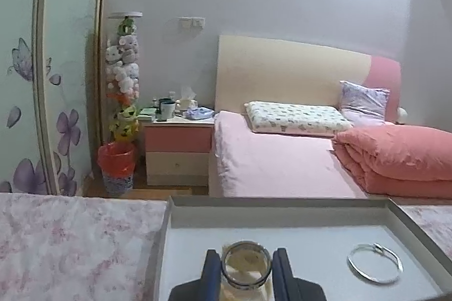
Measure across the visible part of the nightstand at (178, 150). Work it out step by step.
Actual size: about 45.9 cm
Opposite edges: (178, 116), (178, 185)
Size in the image = 185 - 116 = 69 px
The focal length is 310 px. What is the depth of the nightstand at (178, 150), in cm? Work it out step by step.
Distance = focal length * actual size / size in the image = 310 * 45.9 / 69 = 206.2 cm
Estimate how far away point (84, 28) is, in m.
1.573
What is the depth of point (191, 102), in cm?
201.7
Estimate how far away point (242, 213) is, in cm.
39.9
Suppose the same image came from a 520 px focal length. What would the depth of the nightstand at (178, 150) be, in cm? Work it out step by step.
Distance = focal length * actual size / size in the image = 520 * 45.9 / 69 = 345.9 cm
